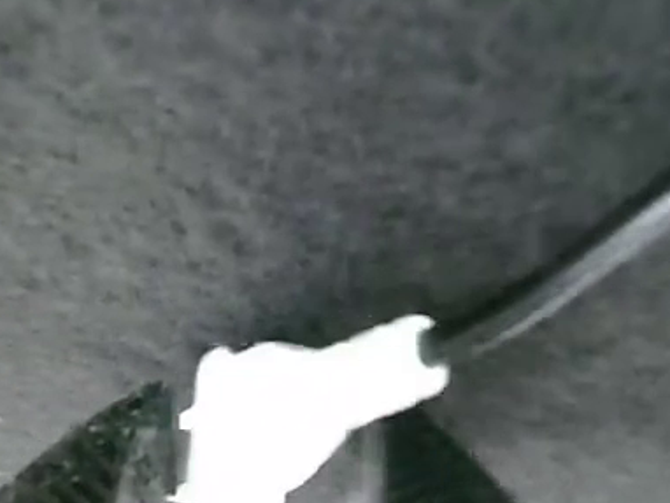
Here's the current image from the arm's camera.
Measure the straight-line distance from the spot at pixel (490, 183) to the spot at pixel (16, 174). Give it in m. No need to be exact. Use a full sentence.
The spot at pixel (490, 183) and the spot at pixel (16, 174) are 0.05 m apart.
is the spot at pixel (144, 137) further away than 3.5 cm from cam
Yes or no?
yes
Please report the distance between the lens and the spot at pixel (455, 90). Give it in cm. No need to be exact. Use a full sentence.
From where the picture was taken, the spot at pixel (455, 90) is about 7 cm away.
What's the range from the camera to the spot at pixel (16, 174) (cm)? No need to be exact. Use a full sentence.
The distance from the camera to the spot at pixel (16, 174) is 9 cm.
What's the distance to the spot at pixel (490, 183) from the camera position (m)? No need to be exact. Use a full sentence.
The spot at pixel (490, 183) sits 0.08 m from the camera.
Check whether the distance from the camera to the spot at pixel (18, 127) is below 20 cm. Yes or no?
yes
